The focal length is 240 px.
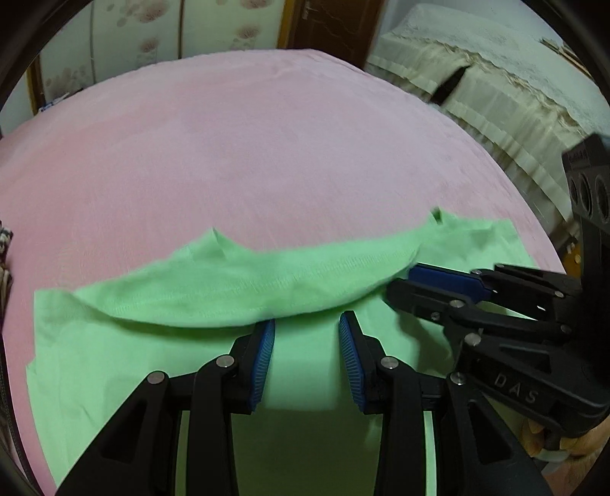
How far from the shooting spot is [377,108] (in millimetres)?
324

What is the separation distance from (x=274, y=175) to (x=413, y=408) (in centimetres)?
17.5

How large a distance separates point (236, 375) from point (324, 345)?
0.164ft

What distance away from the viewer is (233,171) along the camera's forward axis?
0.176 metres

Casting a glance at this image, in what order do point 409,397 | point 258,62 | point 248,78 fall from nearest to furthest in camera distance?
point 409,397 < point 248,78 < point 258,62

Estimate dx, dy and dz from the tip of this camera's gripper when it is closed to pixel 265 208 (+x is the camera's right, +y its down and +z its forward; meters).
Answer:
(-0.026, -0.069, 0.026)

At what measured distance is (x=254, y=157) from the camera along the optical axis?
19.0 centimetres

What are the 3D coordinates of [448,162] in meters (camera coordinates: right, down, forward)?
(0.190, -0.127, 0.251)

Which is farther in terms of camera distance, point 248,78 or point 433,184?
point 248,78

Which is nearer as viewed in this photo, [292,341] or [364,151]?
[292,341]

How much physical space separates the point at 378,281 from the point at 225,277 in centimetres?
8.2

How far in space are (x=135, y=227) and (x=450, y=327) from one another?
0.198m

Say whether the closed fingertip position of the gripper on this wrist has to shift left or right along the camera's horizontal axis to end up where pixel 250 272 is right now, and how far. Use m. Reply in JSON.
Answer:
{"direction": "left", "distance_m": 0.027}

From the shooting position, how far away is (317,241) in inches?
5.77

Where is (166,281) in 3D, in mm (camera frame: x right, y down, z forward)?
(-70, 11, 104)

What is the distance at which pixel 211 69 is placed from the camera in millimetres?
425

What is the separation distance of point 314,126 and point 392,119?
15.2 cm

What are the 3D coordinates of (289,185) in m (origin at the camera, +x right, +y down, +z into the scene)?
(-0.012, -0.056, 0.173)

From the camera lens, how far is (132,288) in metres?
0.098

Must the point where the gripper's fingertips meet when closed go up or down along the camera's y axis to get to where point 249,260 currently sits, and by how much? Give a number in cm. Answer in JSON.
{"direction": "up", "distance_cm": 3.4}

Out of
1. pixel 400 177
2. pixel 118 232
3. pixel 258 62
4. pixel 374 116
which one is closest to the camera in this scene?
pixel 118 232

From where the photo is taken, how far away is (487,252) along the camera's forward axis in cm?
16.6

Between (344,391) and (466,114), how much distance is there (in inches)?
41.91

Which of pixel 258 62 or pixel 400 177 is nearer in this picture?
pixel 400 177

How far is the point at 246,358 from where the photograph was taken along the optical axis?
0.260 ft

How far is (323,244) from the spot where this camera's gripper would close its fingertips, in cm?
4.7

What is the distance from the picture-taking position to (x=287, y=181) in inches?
6.92
